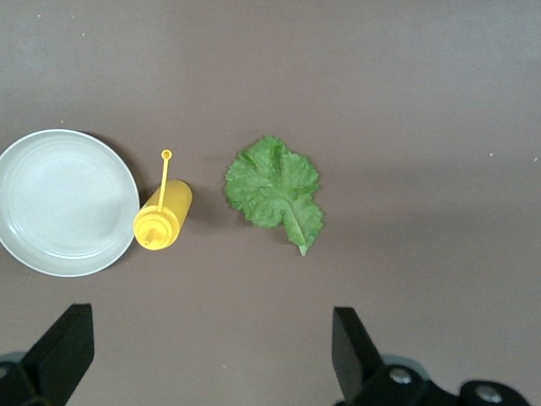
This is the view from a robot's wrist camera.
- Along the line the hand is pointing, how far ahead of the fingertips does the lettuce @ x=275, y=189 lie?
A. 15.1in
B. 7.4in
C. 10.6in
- A. 15.1in
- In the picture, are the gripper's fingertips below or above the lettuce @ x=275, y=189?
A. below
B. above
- A. below
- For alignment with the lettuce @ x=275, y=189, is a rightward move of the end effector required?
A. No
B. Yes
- B. Yes
